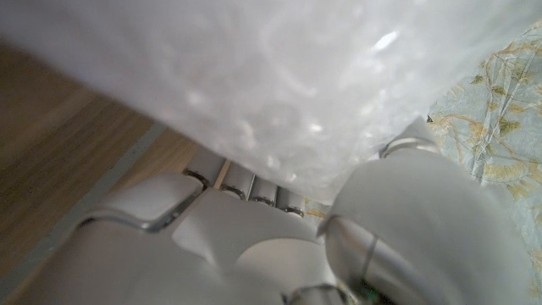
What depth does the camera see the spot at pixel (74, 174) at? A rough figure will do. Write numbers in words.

one hundred ninety-five millimetres

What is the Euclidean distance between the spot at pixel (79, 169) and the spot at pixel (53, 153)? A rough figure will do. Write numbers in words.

twenty-seven millimetres

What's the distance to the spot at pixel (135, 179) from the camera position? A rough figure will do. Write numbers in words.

two hundred fifty-eight millimetres

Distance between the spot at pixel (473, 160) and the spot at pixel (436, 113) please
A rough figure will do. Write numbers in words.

one hundred twenty-nine millimetres

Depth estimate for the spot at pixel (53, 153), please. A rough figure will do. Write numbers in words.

one hundred seventy-four millimetres

